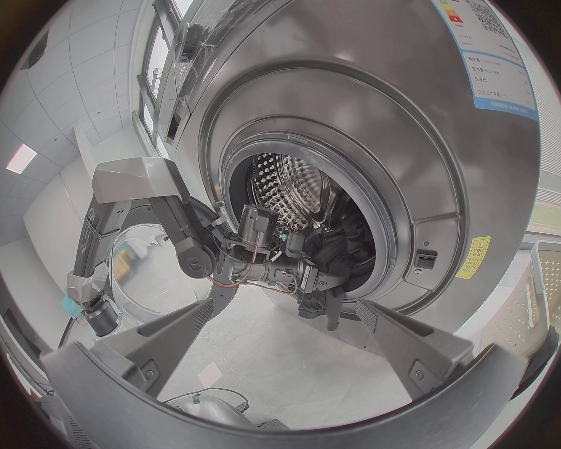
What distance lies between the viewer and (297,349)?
45.9 cm

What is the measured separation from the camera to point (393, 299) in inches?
6.79

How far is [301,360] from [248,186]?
0.59 metres

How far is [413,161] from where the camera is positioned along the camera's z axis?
0.273ft

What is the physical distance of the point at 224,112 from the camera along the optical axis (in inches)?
6.33

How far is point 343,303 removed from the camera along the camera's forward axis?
26.4 centimetres

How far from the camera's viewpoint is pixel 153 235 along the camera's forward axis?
289mm

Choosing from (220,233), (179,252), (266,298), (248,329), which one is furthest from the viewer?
(266,298)

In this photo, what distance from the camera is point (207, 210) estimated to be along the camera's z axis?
1.123 ft

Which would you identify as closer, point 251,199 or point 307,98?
point 307,98

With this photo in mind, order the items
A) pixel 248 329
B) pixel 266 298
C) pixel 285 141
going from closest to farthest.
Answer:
pixel 285 141
pixel 248 329
pixel 266 298

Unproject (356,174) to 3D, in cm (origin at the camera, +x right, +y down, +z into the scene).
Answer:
(6.6, -4.3, 12.1)

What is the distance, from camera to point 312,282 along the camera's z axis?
0.24 meters

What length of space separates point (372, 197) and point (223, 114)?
201 mm

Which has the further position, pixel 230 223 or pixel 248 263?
pixel 230 223

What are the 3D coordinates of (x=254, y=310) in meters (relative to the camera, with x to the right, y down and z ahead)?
(-0.131, 0.424, 0.686)

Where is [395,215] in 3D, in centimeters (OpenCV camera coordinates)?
(10.6, -0.8, 11.9)

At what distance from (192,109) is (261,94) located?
0.15 metres

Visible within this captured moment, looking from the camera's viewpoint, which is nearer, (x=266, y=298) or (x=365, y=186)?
(x=365, y=186)

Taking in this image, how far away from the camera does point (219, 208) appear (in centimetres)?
37.0

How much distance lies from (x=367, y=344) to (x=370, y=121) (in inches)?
19.79

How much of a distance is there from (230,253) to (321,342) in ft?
1.66

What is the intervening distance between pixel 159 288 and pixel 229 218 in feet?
0.99
